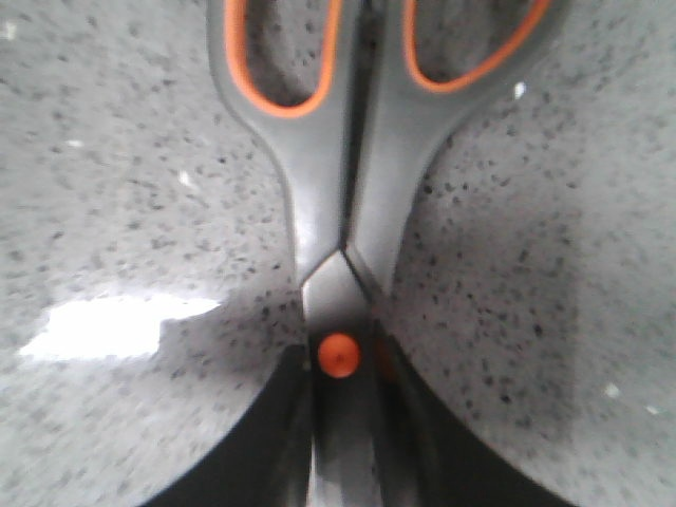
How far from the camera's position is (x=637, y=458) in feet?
0.479

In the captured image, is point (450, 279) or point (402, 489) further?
point (450, 279)

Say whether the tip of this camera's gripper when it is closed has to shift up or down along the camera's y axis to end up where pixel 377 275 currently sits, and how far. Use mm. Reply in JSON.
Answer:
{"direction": "up", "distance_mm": 25}

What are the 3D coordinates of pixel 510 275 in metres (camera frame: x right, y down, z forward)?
(0.047, 0.009, 0.139)

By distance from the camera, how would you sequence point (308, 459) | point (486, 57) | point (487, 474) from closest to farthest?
1. point (487, 474)
2. point (308, 459)
3. point (486, 57)

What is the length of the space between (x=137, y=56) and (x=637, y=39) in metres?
0.126

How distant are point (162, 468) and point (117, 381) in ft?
0.089

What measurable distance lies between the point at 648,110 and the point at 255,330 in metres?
0.117

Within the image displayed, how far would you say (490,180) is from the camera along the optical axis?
13.6 cm

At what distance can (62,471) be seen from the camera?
0.143 meters

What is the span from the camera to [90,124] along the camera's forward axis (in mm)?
133

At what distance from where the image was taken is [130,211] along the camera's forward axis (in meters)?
0.136

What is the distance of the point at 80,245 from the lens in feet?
0.448

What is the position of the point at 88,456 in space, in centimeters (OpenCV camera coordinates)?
(-6.7, 5.9, 14.3)

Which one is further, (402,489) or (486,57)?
(486,57)

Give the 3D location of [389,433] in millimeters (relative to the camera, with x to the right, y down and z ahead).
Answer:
(9, 33, 89)

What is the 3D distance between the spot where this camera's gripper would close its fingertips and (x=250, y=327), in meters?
0.035

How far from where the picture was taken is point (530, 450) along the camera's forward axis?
145 millimetres

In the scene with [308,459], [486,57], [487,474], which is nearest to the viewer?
[487,474]

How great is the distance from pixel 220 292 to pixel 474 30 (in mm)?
92

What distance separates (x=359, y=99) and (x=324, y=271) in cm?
4.1

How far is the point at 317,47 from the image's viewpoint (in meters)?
0.129

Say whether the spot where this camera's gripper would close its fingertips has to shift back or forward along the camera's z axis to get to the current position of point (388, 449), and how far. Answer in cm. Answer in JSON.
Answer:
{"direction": "back", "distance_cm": 2.6}

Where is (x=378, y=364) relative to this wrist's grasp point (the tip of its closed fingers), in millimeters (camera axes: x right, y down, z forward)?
(6, -8, -15)

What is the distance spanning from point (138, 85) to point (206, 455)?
0.315 ft

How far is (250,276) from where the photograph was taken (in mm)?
138

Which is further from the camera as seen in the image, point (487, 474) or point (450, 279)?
point (450, 279)
